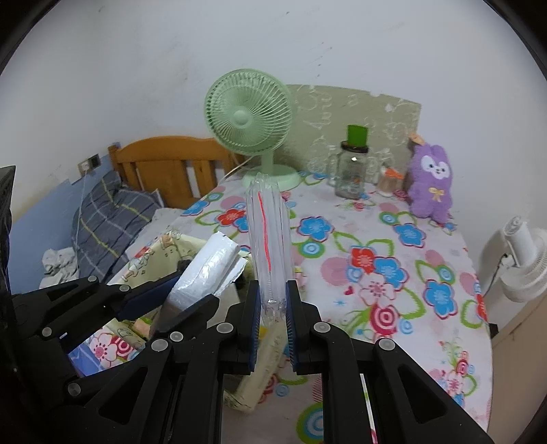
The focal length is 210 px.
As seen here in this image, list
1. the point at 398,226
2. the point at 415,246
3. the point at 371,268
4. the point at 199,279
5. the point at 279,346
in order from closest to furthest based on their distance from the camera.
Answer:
the point at 199,279 < the point at 279,346 < the point at 371,268 < the point at 415,246 < the point at 398,226

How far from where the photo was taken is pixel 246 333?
0.249 feet

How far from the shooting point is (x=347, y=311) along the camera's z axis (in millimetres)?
276

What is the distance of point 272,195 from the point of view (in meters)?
0.151

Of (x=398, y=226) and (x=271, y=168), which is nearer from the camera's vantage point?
(x=398, y=226)

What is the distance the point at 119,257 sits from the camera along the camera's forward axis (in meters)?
0.719

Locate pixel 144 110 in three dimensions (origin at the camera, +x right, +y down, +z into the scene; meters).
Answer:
(-0.602, -0.589, 0.737)

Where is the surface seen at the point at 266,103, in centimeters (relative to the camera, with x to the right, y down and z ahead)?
(-1.1, -27.2, 37.9)

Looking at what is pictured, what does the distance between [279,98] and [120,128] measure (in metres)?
1.054

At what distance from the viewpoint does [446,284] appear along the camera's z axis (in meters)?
0.283

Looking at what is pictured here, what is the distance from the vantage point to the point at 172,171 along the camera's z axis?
0.862 m

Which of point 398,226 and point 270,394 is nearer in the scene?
point 270,394

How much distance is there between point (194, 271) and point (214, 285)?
1.8 cm

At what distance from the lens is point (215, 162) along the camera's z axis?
2.539 ft

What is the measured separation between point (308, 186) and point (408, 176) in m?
0.317

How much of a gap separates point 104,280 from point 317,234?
33.68 inches

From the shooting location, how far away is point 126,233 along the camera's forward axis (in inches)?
29.87

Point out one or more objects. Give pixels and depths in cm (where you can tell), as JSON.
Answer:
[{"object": "green fan", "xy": [250, 116], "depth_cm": 39.8}, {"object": "purple plush", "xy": [431, 184], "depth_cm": 40.9}, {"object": "jar", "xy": [352, 171], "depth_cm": 47.0}, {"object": "clear zip bag", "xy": [268, 239]}]
